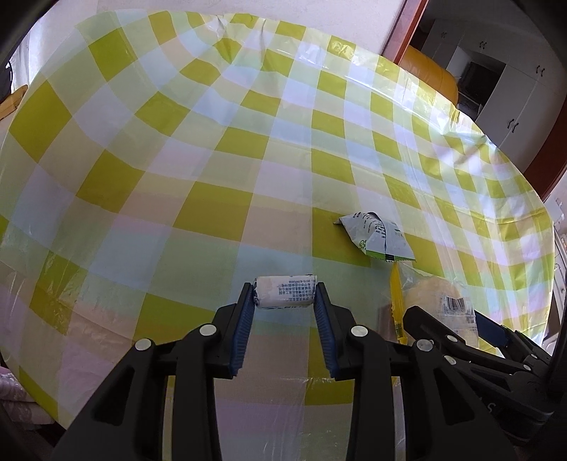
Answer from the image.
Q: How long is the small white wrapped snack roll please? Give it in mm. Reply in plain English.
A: It's 31 millimeters long.
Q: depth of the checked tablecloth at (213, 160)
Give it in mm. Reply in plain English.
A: I'd estimate 211 millimeters.
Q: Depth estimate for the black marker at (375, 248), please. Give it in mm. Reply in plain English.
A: I don't see any black marker in this image.
